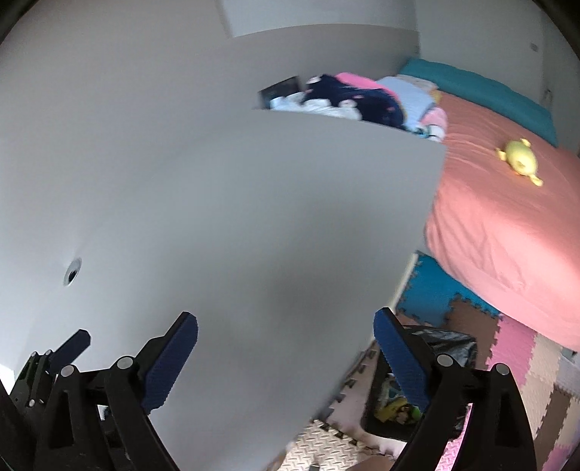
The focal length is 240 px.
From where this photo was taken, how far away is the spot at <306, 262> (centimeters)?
23.3 cm
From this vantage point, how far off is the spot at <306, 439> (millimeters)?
588 mm
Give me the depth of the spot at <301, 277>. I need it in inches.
8.8 in
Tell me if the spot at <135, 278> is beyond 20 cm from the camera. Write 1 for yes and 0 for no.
1
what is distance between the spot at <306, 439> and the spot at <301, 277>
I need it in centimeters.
76.9 cm
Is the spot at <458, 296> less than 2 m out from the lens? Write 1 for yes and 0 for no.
1
